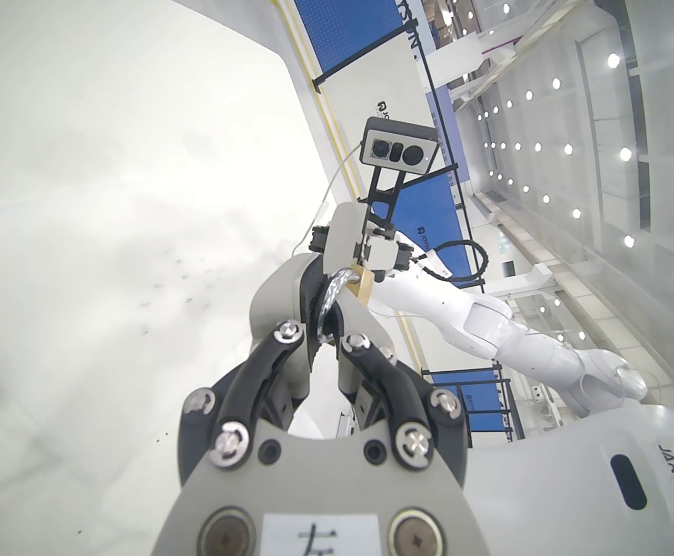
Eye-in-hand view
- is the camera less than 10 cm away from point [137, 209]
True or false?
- false
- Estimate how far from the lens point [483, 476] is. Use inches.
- The depth is 14.8 in.
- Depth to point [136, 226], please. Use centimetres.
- That's 22.7 cm.
